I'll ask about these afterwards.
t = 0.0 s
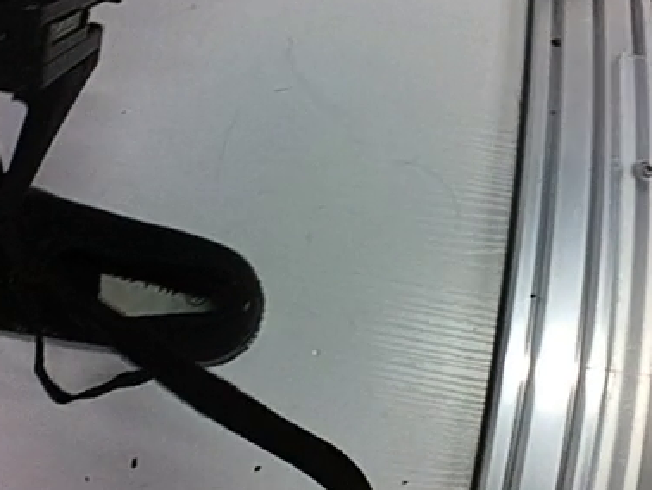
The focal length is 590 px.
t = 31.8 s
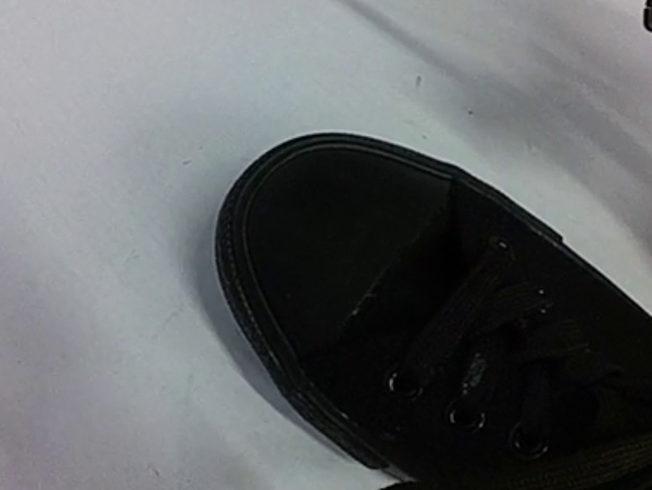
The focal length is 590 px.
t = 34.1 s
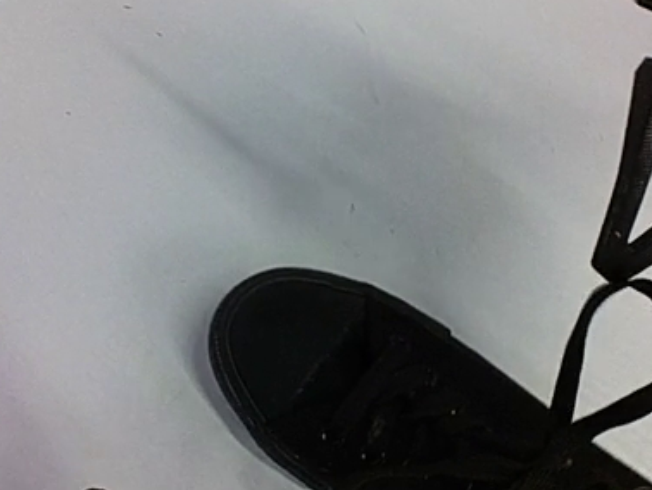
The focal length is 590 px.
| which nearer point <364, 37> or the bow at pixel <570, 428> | the bow at pixel <570, 428> |
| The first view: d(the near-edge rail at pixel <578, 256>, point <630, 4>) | 195 mm |
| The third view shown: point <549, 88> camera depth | 362 mm |
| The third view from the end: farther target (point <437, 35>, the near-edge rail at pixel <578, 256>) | point <437, 35> |
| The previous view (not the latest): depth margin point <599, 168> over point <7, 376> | 44 mm |
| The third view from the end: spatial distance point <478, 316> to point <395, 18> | 196 mm |
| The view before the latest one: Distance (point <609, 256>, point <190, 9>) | 199 mm |
